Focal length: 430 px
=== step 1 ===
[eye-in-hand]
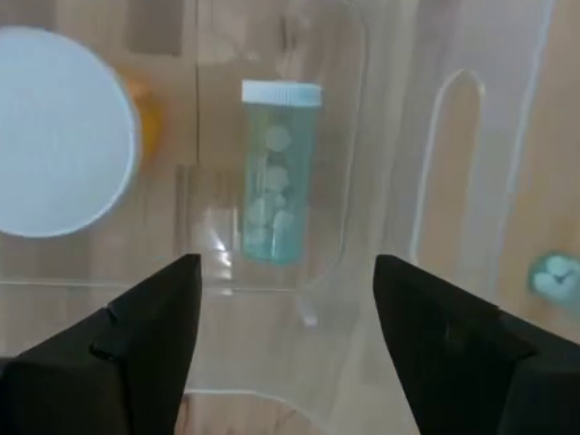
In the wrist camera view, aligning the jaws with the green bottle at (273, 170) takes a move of 0.4 centimeters to the left and 0.8 centimeters up.
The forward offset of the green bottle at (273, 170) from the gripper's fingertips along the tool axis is 7.3 centimeters.
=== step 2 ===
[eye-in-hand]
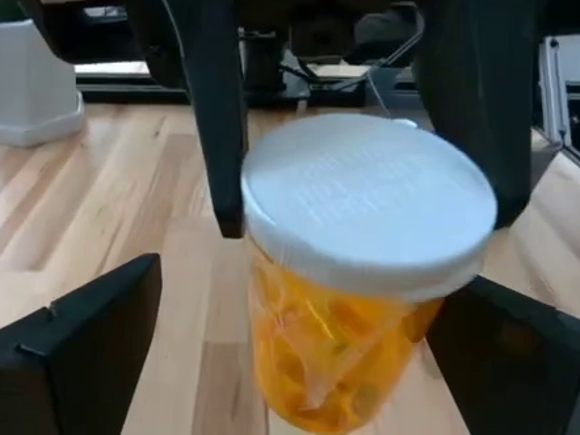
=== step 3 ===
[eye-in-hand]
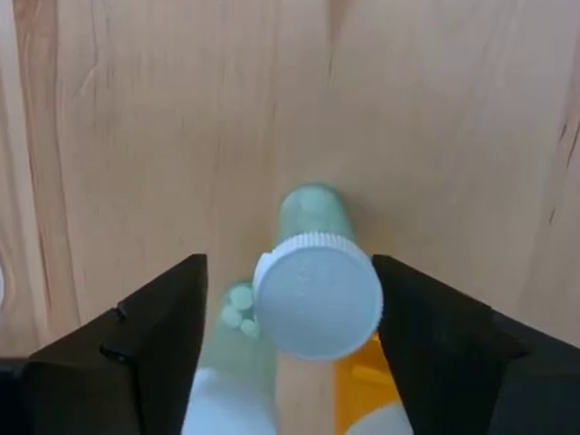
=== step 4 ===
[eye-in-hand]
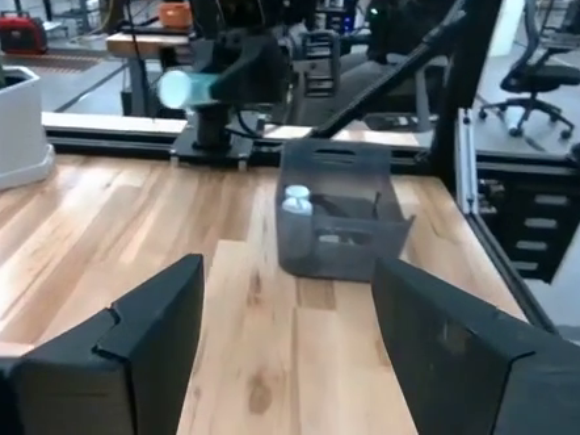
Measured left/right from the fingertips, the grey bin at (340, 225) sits 6.9 centimeters to the right.
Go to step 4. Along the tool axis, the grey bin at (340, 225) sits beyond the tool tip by 28.5 centimeters.
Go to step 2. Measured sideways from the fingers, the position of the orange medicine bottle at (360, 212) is 0.6 centimeters to the right.
